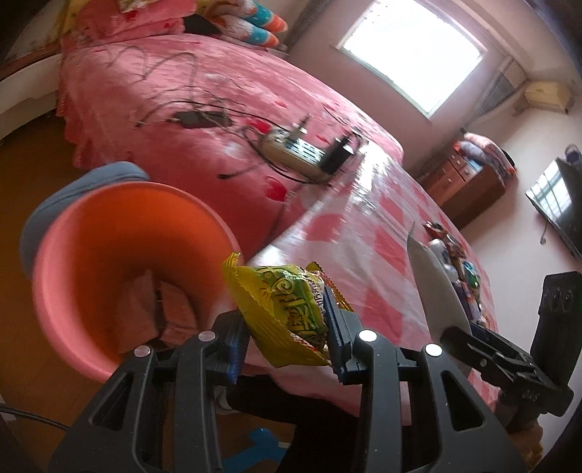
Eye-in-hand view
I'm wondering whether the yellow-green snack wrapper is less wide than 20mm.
Nope
